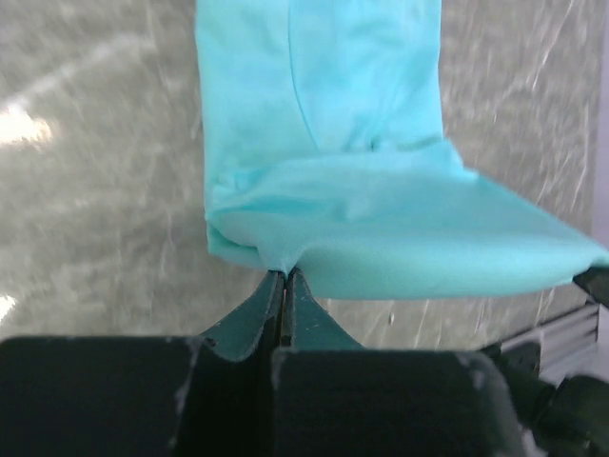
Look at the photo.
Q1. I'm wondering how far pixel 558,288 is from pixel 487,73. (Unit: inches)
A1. Approximately 13.2 inches.

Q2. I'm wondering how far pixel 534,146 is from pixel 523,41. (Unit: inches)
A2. Approximately 5.0 inches.

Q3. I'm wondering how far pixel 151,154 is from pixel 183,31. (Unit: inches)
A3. Approximately 3.4 inches.

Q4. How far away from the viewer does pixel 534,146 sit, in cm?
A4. Approximately 47.5 centimetres.

